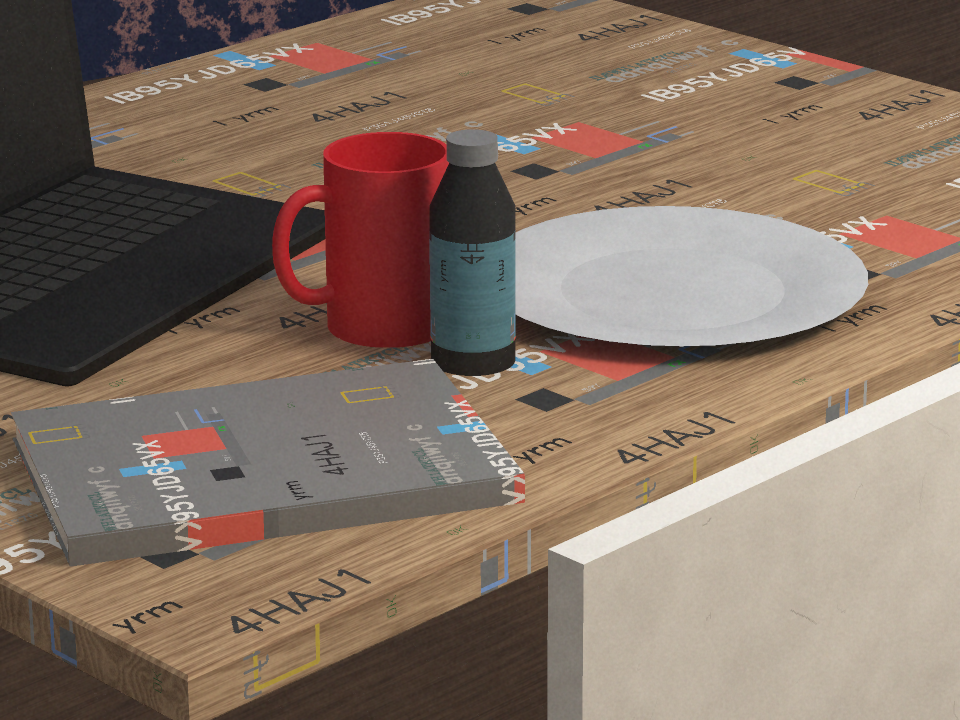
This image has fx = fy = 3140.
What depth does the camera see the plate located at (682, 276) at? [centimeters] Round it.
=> 199 centimetres.
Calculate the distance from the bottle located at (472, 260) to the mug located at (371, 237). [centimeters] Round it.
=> 8 centimetres.
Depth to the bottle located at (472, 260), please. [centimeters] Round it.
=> 183 centimetres.
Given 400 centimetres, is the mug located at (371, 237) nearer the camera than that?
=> Yes.
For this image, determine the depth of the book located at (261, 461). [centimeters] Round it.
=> 170 centimetres.
